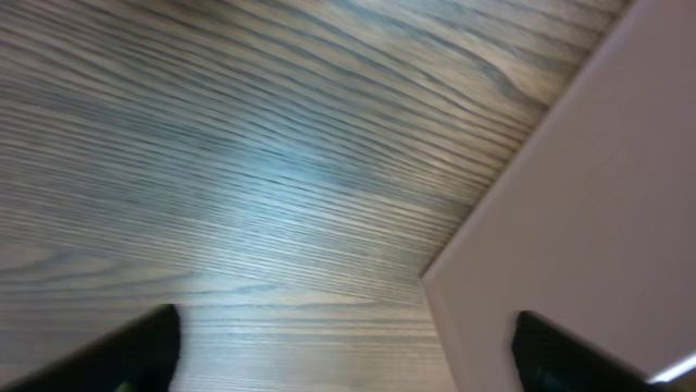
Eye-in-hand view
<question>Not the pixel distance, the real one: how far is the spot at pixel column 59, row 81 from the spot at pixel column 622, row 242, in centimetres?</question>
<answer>20.1cm</answer>
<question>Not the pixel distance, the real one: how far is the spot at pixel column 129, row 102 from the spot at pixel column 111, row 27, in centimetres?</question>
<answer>2.8cm</answer>
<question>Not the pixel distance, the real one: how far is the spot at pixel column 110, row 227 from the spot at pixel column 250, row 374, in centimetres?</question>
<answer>16.8cm</answer>
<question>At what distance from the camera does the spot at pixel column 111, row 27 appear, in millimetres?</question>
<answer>123mm</answer>
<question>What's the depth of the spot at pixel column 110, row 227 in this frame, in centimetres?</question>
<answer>17.6cm</answer>
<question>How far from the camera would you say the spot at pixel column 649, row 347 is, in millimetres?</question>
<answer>89mm</answer>
